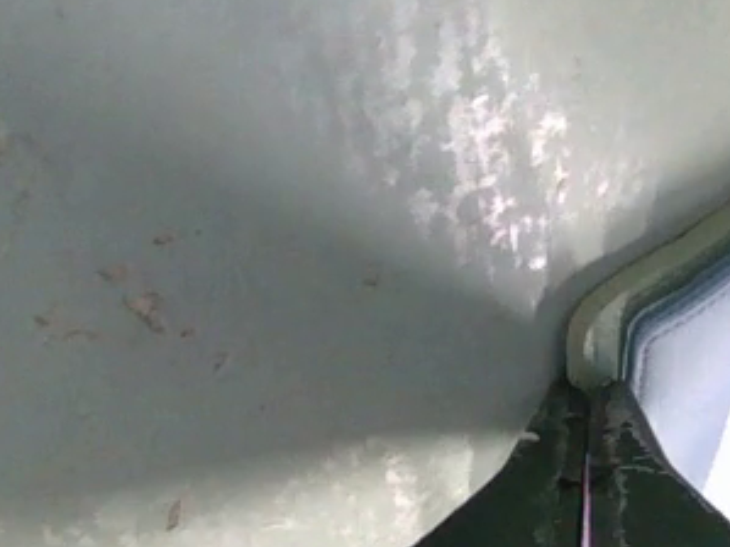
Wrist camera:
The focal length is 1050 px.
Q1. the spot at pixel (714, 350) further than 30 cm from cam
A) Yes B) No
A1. B)

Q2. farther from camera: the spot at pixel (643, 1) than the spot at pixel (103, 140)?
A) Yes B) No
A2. A)

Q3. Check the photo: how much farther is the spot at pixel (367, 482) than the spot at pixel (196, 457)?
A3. 2.1 cm

